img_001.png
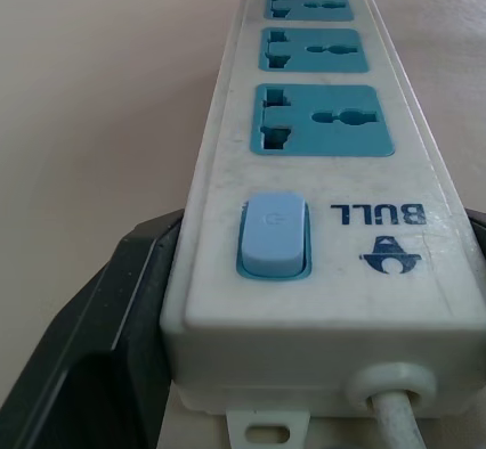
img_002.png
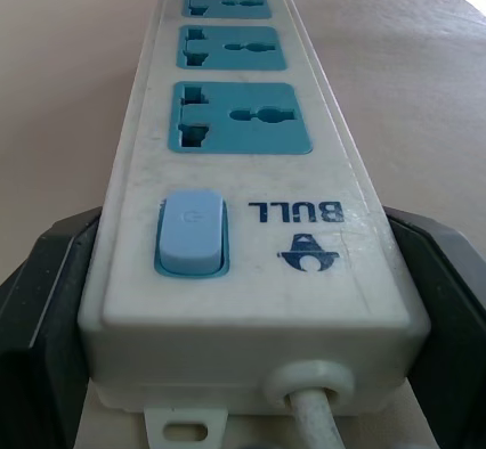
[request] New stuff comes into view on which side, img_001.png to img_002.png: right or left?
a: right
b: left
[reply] a
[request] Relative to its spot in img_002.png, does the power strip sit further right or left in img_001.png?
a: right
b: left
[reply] a
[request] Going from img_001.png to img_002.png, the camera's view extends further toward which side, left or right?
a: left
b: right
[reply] b
